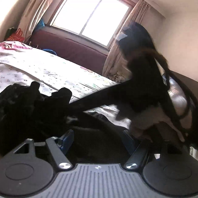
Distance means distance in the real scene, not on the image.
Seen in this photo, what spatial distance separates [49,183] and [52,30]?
2.44 metres

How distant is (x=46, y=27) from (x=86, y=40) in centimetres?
89.6

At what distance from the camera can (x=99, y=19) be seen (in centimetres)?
202.7

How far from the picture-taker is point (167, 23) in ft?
5.65

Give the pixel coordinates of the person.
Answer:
(150, 118)

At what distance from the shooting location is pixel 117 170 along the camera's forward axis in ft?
0.18

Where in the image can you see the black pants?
(21,109)

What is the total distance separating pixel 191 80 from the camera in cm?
106.2

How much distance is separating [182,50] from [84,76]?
5.159ft

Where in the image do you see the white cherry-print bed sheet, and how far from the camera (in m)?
[21,71], 0.348 m

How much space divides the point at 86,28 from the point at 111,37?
575mm

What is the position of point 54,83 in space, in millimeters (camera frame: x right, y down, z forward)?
(-193, -69, 462)

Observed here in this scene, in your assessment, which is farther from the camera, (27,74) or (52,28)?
(52,28)

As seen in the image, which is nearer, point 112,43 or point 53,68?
point 53,68

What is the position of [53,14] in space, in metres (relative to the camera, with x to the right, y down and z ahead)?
(-0.911, -1.762, 1.724)

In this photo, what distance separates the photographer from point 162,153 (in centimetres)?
6.5

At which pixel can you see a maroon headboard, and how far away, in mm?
(69, 47), 1944 mm

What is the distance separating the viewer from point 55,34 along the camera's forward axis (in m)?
1.83

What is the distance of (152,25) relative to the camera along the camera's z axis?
1959mm

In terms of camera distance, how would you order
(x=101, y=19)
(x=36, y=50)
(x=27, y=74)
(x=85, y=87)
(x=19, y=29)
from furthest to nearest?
(x=101, y=19) > (x=19, y=29) > (x=36, y=50) > (x=85, y=87) > (x=27, y=74)

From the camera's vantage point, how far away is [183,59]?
1244mm
